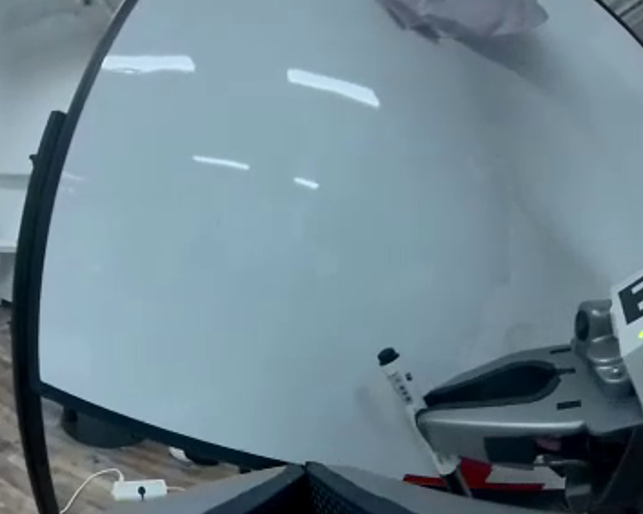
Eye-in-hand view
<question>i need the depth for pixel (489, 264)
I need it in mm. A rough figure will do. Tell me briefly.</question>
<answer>Pixel (489, 264) has a depth from the camera of 265 millimeters.</answer>
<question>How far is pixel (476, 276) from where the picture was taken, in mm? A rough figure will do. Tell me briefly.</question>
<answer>From where the picture was taken, pixel (476, 276) is about 263 millimeters away.</answer>
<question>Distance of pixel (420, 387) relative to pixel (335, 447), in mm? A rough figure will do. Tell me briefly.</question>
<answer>The Euclidean distance from pixel (335, 447) to pixel (420, 387) measures 111 millimeters.</answer>
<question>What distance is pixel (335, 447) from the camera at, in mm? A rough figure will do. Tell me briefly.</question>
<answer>Pixel (335, 447) lies at roughly 241 millimeters from the camera.</answer>
